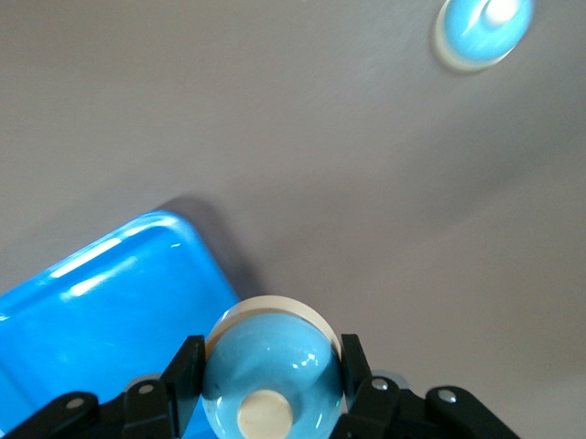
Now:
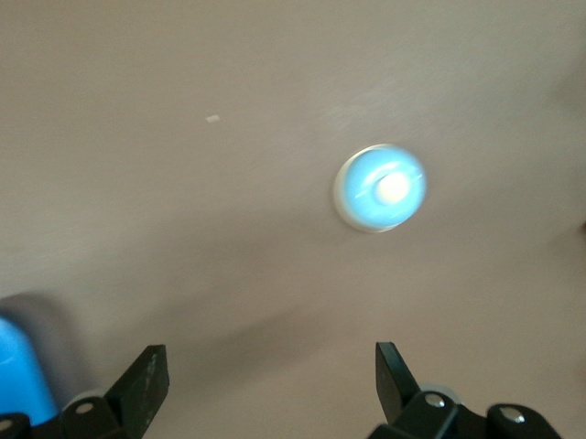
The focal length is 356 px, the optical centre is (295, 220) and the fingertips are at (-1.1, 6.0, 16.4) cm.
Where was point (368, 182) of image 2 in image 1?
[476, 11]
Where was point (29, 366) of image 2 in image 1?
[198, 249]
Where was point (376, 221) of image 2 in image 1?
[483, 55]
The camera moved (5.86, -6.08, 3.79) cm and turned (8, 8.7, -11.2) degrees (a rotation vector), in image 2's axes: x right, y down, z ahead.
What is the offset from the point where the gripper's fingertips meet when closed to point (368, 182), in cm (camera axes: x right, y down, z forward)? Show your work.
In image 1: (476, 11)
Lens distortion: small
With the camera's turn undone = (476, 11) rotated by (-8, -8.7, 11.2) degrees = (432, 112)
Parallax in y = 112 − 182 = -70 px
Pixels from centre = 112 − 220 = -108 px
Depth = (focal length × move down − pixels from centre × move ahead) / parallax = (356 × (-6.08) − (-108) × 3.79) / (-70) = (-2164.48 − (-409.32)) / (-70) = -1755.16 / (-70) = 25.1 cm
Right of the camera = (x − centre x) × depth / focal length = (368 − 295) × 25.1 / 356 = 5.1 cm
Down from the camera = (y − centre y) × depth / focal length = (182 − 220) × 25.1 / 356 = -2.7 cm
From the fingertips = (right, down, depth) − fingertips = (5.1, -2.7, 25.1) − (-1.1, 6.0, 16.4) = (6.2, -8.7, 8.7) cm
Between the fingers? no
